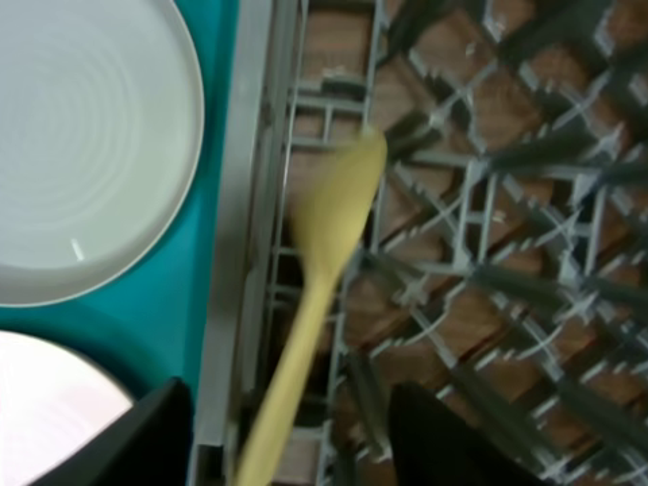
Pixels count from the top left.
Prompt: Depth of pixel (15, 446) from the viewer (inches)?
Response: 8.6in.

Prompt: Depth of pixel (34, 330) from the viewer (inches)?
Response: 8.6in.

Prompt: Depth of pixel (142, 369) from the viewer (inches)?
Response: 8.8in.

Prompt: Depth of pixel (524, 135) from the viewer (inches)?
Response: 8.6in.

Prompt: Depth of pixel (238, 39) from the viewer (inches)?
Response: 4.8in.

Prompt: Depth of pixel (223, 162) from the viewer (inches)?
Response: 4.9in.

